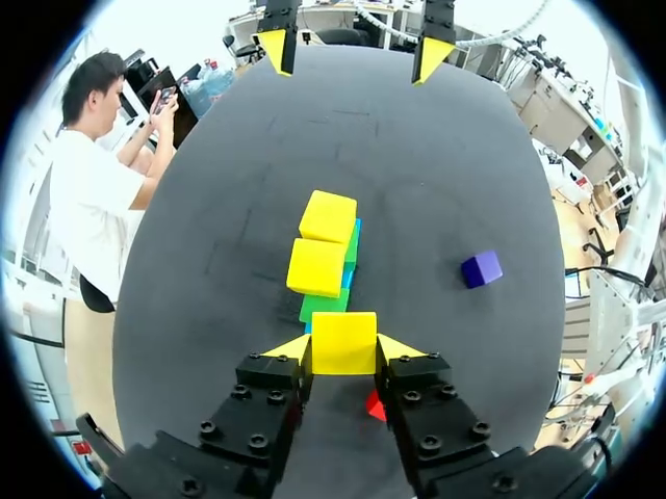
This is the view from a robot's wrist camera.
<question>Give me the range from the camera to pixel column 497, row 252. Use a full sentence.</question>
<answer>From where the picture was taken, pixel column 497, row 252 is about 22.1 centimetres away.</answer>
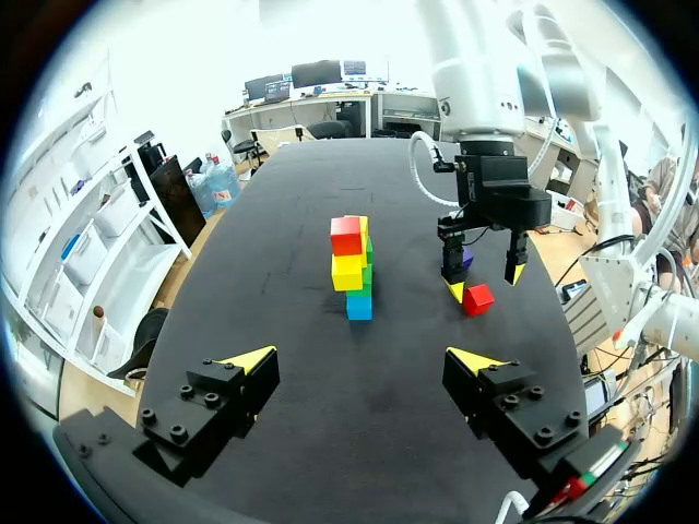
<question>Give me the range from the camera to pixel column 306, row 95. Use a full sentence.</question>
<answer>From where the picture was taken, pixel column 306, row 95 is about 199.5 centimetres away.</answer>
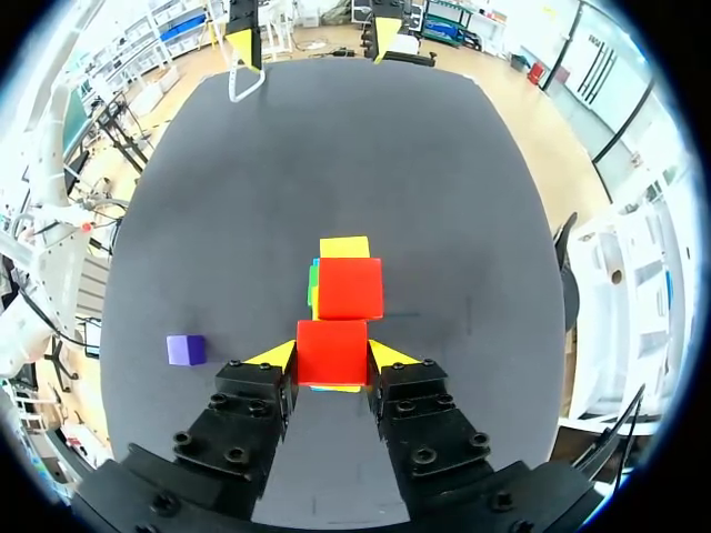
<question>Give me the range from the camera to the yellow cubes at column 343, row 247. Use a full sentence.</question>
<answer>From where the picture was taken, the yellow cubes at column 343, row 247 is about 14.6 centimetres away.</answer>
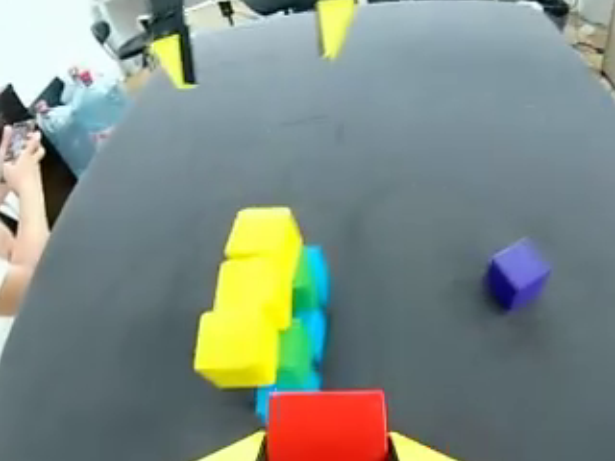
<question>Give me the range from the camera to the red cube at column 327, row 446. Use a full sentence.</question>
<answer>From where the picture was taken, the red cube at column 327, row 446 is about 9.2 centimetres away.</answer>
